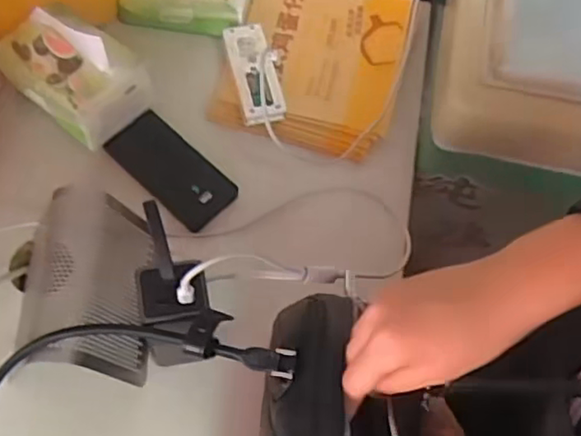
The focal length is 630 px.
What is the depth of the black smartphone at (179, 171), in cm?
65.8
